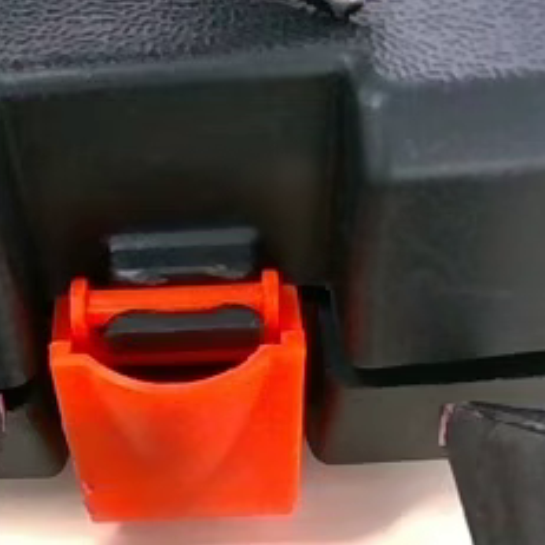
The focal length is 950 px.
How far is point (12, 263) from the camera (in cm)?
9.4
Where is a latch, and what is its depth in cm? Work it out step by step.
Location: (185, 406)
Edge pixels: (57, 405), (305, 390)
Span in pixels = sqrt((305 - 57)^2 + (405 - 390)^2) = 248 px
Actual span ≈ 2.7 cm
Distance from the camera = focal length * actual span / span in pixels = 950 * 2.7 / 248 = 10.3 cm
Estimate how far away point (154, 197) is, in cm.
9.7
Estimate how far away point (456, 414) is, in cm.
10.7
